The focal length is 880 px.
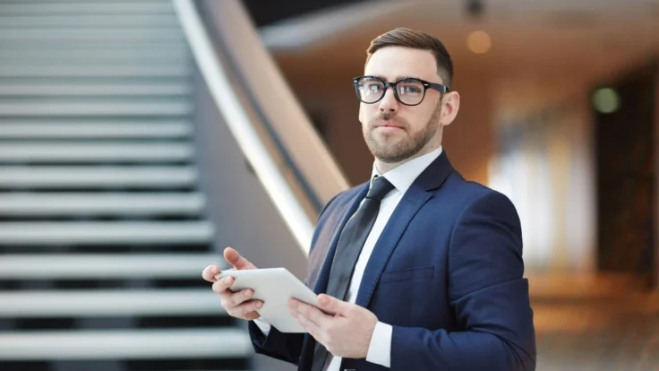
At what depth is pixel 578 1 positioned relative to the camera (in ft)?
27.9

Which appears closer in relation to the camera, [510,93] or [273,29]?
[273,29]

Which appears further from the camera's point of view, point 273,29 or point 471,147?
point 471,147

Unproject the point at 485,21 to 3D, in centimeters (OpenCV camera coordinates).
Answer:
(171, -179, 959)

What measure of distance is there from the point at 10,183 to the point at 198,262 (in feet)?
4.22

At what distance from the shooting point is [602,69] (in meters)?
12.9

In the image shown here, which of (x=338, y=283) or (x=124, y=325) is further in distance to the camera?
(x=124, y=325)

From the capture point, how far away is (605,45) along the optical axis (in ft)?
36.2

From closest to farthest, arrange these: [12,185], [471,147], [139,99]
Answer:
[12,185] → [139,99] → [471,147]

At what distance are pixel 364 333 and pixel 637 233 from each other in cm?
1249

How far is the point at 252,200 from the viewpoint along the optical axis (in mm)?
3555

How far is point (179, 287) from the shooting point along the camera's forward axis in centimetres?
411

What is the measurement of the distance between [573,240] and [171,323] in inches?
512

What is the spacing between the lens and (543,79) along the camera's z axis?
13558 millimetres

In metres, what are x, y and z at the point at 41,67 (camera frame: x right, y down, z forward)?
(-1.95, -0.80, 5.94)

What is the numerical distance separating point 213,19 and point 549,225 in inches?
530

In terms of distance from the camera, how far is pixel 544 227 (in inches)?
699

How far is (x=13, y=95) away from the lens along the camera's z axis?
5.60 m

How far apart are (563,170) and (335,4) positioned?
967 centimetres

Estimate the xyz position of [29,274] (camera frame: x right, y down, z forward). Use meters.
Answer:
(-1.36, 0.40, 3.96)

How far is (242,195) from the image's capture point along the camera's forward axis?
3.76m

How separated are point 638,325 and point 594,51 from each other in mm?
4255

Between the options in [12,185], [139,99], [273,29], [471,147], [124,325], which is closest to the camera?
[124,325]
